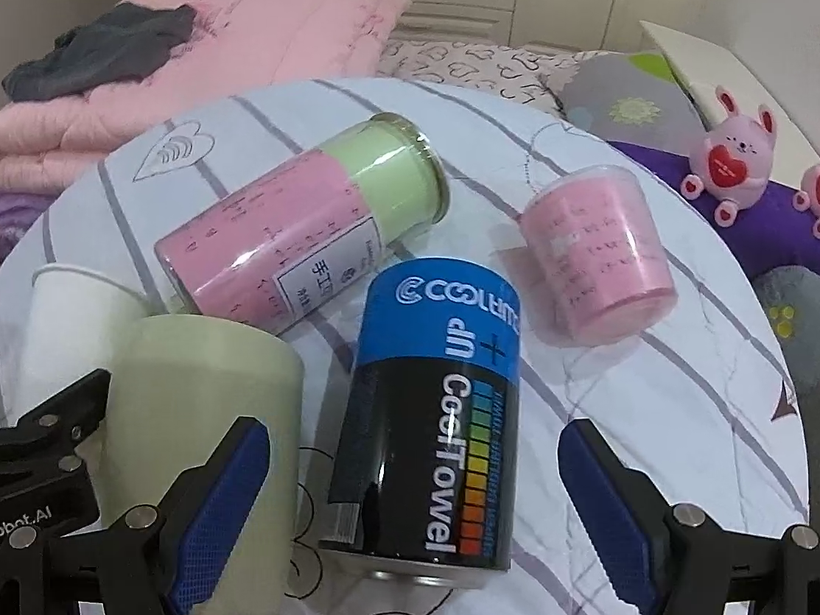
Looking at this photo, is the pink cup @ (597, 260) or the green cup @ (198, 435) farther from where the picture was taken?
the pink cup
will need to grip the blue-black can, how wide is it
(in mm)
58 millimeters
how far is it the blue-black can @ (435, 429) to the white cup @ (74, 325)
(in mm)
150 millimeters
